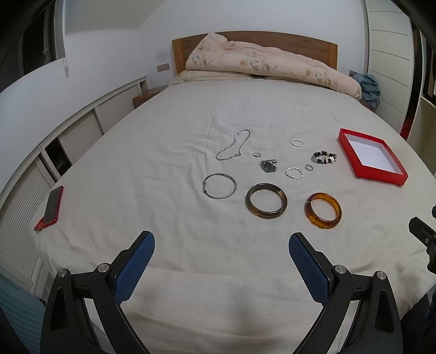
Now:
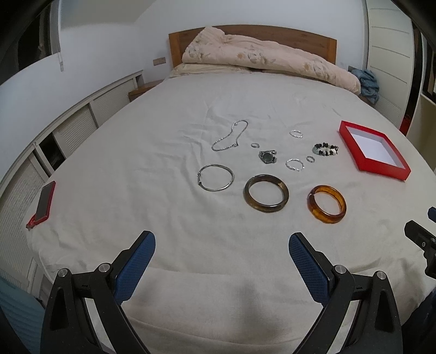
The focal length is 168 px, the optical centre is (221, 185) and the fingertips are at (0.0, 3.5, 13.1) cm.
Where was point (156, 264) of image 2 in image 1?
[163, 265]
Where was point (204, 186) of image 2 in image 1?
[209, 193]
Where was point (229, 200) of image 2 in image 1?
[232, 207]
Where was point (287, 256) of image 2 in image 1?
[286, 257]
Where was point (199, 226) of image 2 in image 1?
[204, 231]
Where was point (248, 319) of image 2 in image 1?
[248, 314]
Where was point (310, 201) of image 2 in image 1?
[307, 208]
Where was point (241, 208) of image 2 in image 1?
[243, 215]
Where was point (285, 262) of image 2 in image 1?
[283, 263]
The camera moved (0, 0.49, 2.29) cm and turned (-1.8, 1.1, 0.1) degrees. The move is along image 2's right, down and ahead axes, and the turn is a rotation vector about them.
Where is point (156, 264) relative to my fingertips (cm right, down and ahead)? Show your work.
In image 1: (163, 265)
Lens distortion: too large to triangulate
Estimated depth ≈ 20.1 cm
Right of the camera ≈ -9.0 cm
Down from the camera ≈ 11.0 cm
Offset = (right, down, depth) - fingertips = (-9.0, 11.0, 20.1) - (0.0, 3.5, 13.1) = (-9.0, 7.5, 7.0) cm
Is that point where the fingertips would close? no
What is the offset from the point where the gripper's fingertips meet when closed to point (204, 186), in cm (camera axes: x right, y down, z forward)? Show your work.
In image 1: (209, 193)
Lens distortion: small
Without the rotation = (209, 193) rotated by (1.8, -1.1, -0.1) degrees = (206, 188)
Disparity in x = 206 - 204 = 2 px, too small to triangulate
Estimated depth ≈ 29.7 cm
Right of the camera = (x - centre x) · depth / focal length = (204 - 221) · 29.7 / 168 = -3.0 cm
Down from the camera = (y - centre y) · depth / focal length = (186 - 185) · 29.7 / 168 = 0.2 cm
Offset = (right, down, depth) - fingertips = (-3.0, 0.2, 29.7) - (0.0, 3.5, 13.1) = (-3.0, -3.3, 16.6) cm
Is that point where the fingertips would close? no
